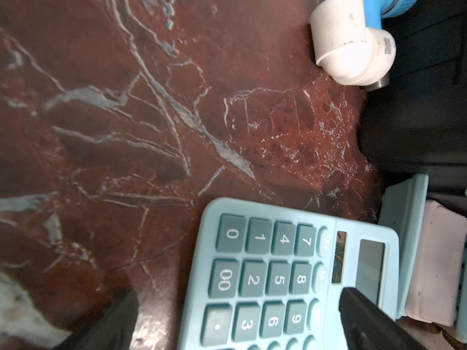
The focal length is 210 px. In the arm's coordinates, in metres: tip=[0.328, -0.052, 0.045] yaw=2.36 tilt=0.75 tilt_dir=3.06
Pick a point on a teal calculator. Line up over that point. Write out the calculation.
Teal calculator: pixel (277, 261)
Where the gripper would land: (218, 281)
Error right in the picture ~ 0.036 m
Error up in the picture ~ 0.003 m
Picture right, in the arm's axes = (cos(yaw), sin(yaw)) = (cos(2.36), sin(2.36)) = (-0.710, 0.704)
Picture up, in the arm's axes = (-sin(yaw), cos(yaw)) = (-0.704, -0.710)
Move = error right * picture right + error up * picture up = 0.036 * (-0.710, 0.704) + 0.003 * (-0.704, -0.710) = (-0.028, 0.023) m
Target = tip + move = (0.328, -0.052) + (-0.028, 0.023) = (0.300, -0.029) m
Distance to move = sqrt((-0.028)**2 + 0.023**2) = 0.036 m
Already lined up (within 0.02 m)? 0.036 >= 0.02, so no
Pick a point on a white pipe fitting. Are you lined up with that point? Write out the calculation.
White pipe fitting: pixel (355, 50)
Where the gripper would land: (218, 281)
Error right in the picture ~ 0.092 m
Error up in the picture ~ 0.128 m
Picture right, in the arm's axes = (cos(yaw), sin(yaw)) = (cos(2.36), sin(2.36)) = (-0.710, 0.704)
Picture up, in the arm's axes = (-sin(yaw), cos(yaw)) = (-0.704, -0.710)
Move = error right * picture right + error up * picture up = 0.092 * (-0.710, 0.704) + 0.128 * (-0.704, -0.710) = (-0.155, -0.026) m
Target = tip + move = (0.328, -0.052) + (-0.155, -0.026) = (0.173, -0.078) m
Distance to move = sqrt((-0.155)**2 + (-0.026)**2) = 0.157 m
Lined up (within 0.02 m)? 0.157 >= 0.02, so no
